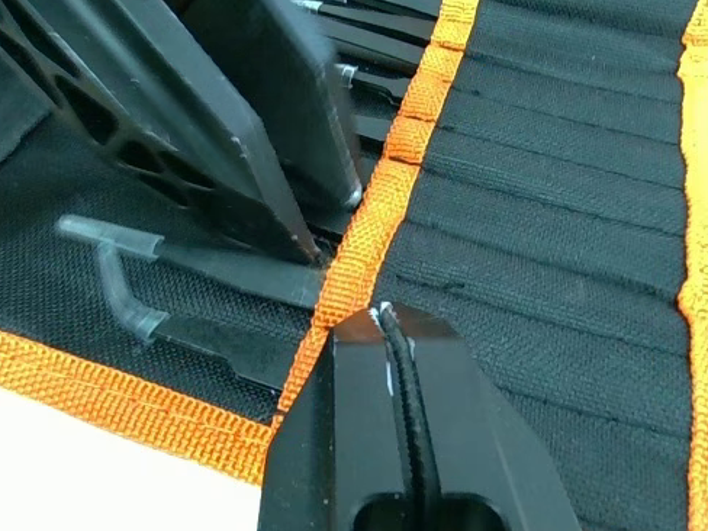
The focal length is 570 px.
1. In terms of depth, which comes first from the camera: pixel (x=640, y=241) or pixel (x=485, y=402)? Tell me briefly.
Closer: pixel (x=485, y=402)
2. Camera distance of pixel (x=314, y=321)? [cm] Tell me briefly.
It's 10.4 centimeters away.
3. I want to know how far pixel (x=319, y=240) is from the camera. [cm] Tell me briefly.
It's about 11.0 centimeters away.
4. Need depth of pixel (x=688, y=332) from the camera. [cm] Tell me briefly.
It's about 10.6 centimeters away.
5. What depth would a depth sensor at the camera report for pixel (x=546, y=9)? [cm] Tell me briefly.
Around 16.0 centimeters.
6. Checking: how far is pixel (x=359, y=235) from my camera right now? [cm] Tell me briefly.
I'd say 11.1 centimeters.
